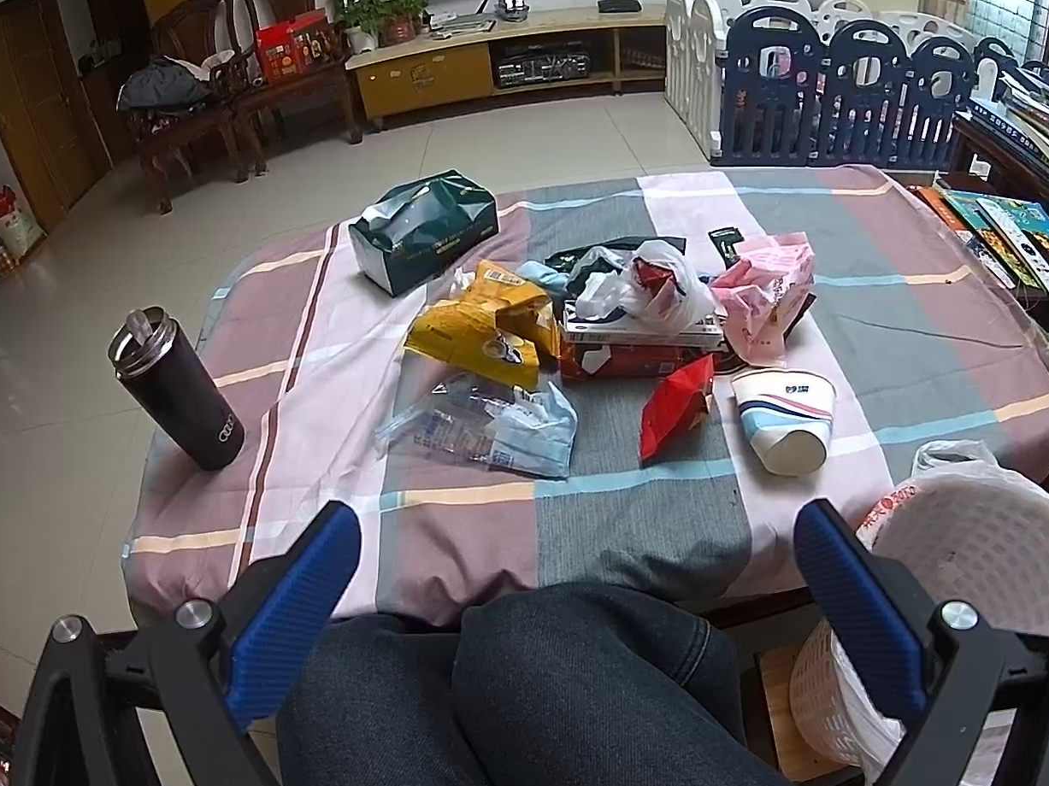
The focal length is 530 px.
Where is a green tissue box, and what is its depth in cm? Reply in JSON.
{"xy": [424, 231], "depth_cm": 55.4}
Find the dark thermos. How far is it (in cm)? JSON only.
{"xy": [179, 390], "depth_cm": 35.1}
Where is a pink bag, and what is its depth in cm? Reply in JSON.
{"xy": [769, 296], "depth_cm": 43.3}
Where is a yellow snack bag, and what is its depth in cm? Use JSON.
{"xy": [482, 325], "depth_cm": 40.7}
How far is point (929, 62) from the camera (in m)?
1.393
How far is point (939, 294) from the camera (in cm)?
51.4
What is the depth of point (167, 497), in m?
0.385
